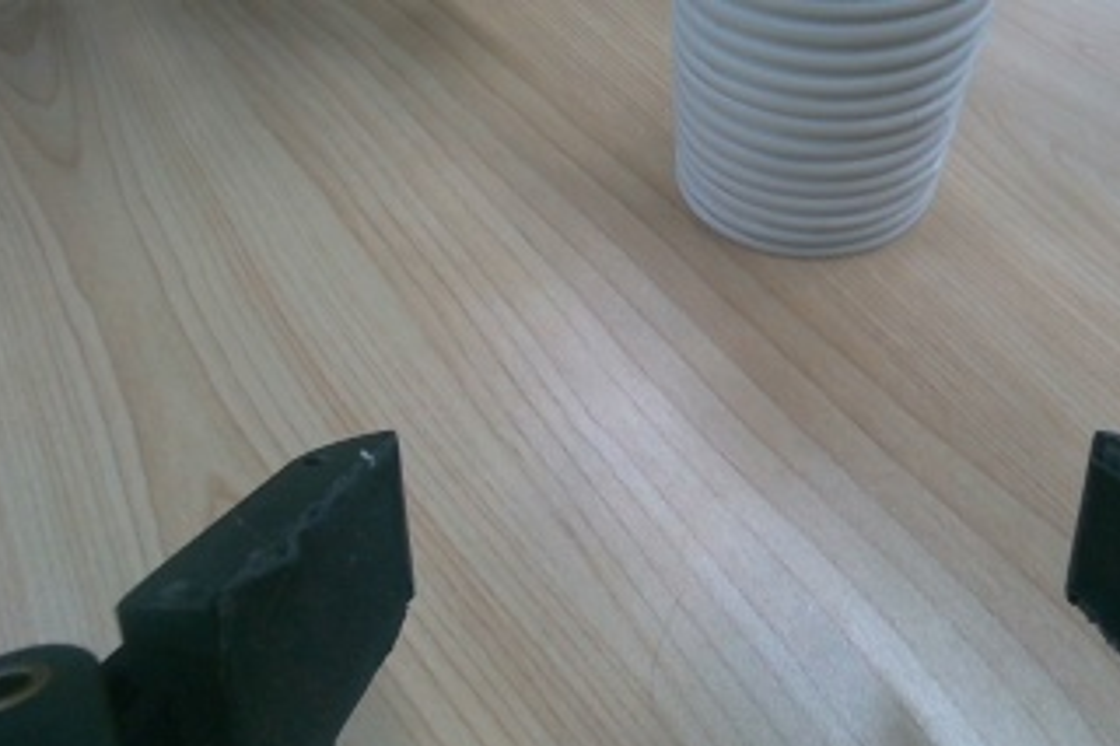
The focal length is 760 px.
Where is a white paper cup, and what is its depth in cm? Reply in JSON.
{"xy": [817, 78], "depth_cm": 15.4}
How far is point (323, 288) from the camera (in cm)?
19.7
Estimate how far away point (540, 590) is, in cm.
14.9
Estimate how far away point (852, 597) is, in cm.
14.7
